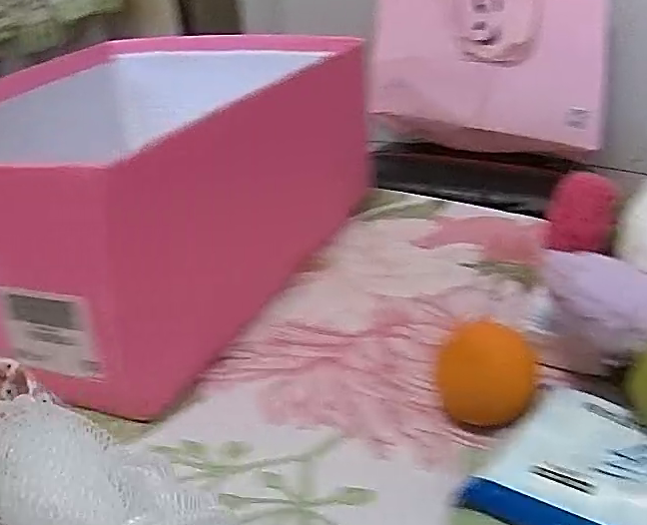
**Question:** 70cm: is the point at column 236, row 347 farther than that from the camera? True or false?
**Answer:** false

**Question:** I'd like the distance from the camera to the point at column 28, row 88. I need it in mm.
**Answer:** It's about 466mm away.

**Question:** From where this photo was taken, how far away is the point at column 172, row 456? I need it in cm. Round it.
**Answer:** About 27cm.

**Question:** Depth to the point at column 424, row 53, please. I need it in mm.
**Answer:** It's about 985mm away.

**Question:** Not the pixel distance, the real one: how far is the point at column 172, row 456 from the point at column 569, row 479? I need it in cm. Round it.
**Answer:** Somewhere around 15cm.

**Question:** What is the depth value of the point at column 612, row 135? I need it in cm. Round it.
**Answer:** Roughly 106cm from the viewpoint.

